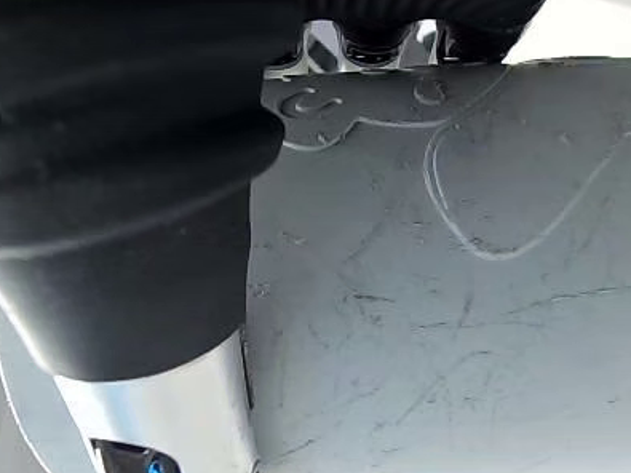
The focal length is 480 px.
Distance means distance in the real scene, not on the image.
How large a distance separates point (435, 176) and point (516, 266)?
19 mm

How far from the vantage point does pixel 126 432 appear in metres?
0.065

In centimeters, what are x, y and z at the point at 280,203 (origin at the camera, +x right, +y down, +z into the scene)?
(-0.6, -0.5, 8.1)

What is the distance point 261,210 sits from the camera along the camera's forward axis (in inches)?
3.19

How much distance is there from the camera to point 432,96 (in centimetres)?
8.7

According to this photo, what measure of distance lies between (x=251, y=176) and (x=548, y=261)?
50mm

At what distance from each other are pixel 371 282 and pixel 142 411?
0.039 metres

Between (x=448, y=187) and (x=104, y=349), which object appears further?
(x=448, y=187)

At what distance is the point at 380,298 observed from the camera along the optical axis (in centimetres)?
7.6

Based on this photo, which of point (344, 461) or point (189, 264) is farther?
point (344, 461)

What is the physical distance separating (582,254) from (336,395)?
0.148 feet

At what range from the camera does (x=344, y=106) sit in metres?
0.088

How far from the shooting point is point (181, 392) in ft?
0.209

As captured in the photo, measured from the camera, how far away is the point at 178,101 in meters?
0.050

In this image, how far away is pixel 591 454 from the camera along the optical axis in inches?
3.17

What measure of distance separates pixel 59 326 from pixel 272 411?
0.120ft

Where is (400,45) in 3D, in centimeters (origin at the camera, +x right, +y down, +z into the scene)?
(1.9, -4.3, 11.6)

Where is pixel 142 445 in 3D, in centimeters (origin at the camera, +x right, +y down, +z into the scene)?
(-2.5, 3.0, 6.6)

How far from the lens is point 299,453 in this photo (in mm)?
79

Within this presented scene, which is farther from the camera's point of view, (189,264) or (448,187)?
(448,187)
